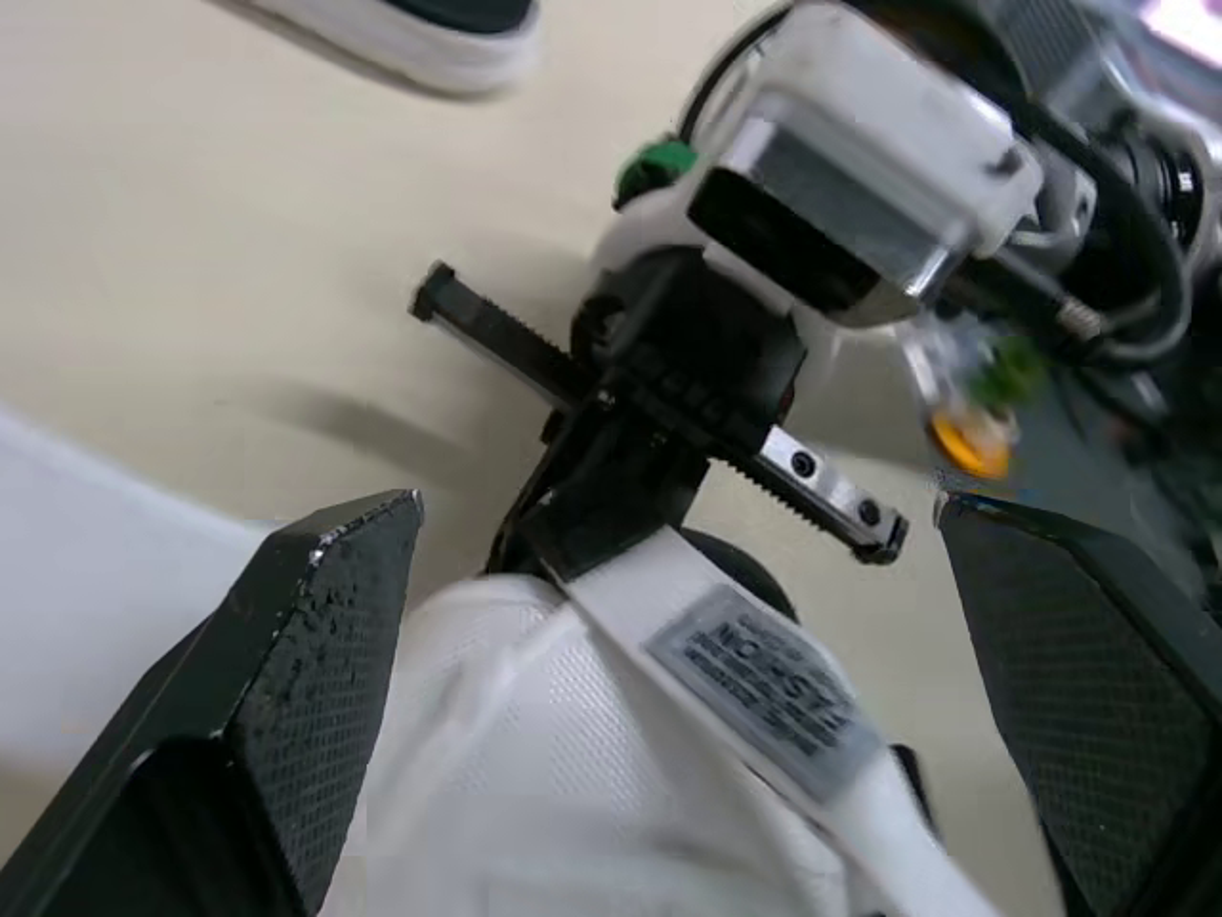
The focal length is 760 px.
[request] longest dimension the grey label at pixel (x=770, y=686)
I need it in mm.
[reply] 34 mm
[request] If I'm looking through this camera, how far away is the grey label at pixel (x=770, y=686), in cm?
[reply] 11.4 cm
